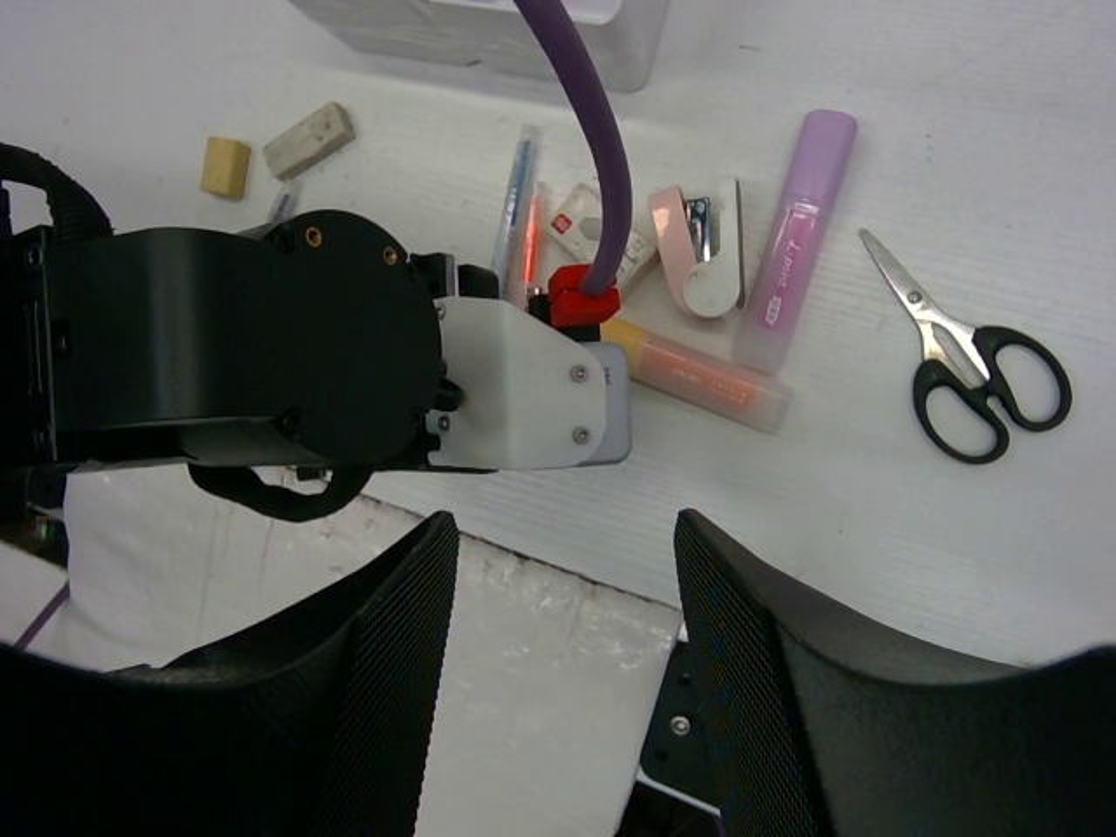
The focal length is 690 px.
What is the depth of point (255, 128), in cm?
40.7
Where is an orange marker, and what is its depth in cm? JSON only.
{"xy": [698, 375], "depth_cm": 32.1}
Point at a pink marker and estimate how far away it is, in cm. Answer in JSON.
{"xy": [794, 244], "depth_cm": 30.5}
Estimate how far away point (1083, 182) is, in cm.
28.5
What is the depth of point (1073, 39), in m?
0.285
